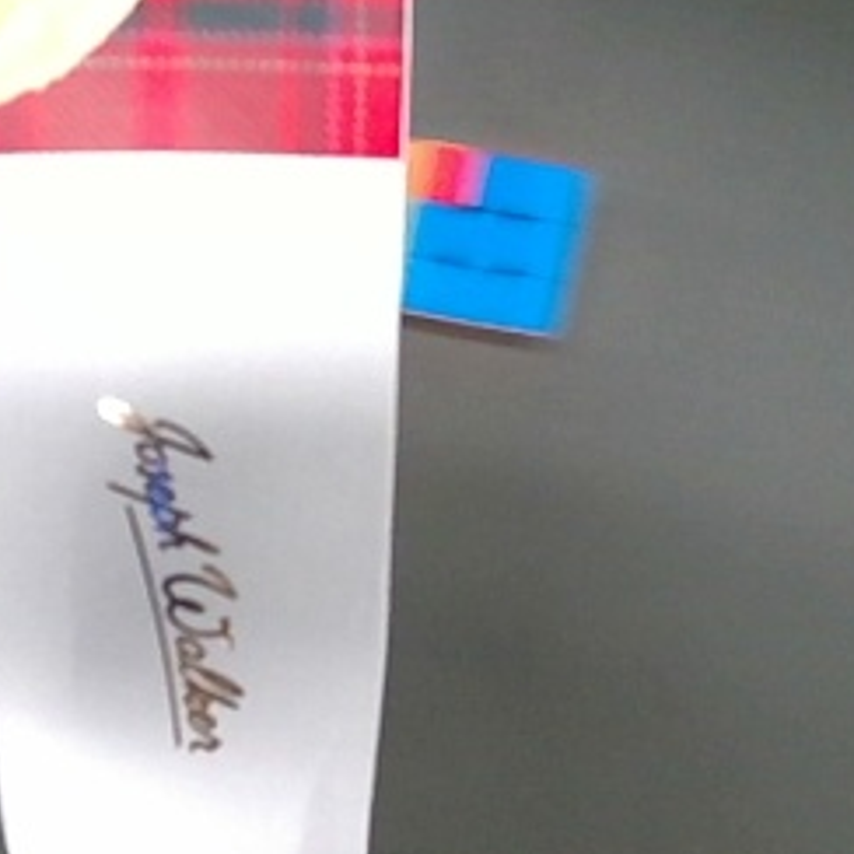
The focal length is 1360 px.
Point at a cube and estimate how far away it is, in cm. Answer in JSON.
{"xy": [498, 239], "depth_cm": 44.6}
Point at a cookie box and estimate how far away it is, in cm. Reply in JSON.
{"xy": [187, 568], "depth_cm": 11.1}
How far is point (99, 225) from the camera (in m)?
0.10
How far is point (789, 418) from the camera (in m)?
0.52
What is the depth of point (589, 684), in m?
0.54
